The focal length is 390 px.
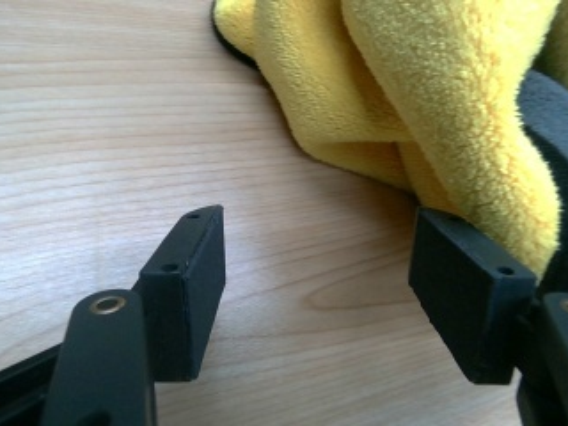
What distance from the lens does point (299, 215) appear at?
0.151 metres

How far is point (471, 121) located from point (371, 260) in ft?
0.213

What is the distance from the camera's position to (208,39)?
0.197m

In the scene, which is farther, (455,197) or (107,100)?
(107,100)

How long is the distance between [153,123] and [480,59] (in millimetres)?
120

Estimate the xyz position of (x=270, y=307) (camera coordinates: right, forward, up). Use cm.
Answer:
(-0.4, 12.9, -3.2)

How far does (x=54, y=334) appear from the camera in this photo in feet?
0.354

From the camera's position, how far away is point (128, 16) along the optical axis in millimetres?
187

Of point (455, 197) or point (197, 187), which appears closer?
point (455, 197)

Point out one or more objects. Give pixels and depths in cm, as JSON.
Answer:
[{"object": "cloth", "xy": [439, 98], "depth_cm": 10.5}]

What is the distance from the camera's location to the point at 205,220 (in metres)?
0.092

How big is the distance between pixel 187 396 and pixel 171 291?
2.15 inches

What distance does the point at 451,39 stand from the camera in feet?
0.332

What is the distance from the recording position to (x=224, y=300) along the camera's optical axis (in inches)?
4.98

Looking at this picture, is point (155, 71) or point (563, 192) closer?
point (563, 192)

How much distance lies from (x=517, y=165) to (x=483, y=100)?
19 mm

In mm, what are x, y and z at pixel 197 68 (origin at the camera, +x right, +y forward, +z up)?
(-41, 185, 70)

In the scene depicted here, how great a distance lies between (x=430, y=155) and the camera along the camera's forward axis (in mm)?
115
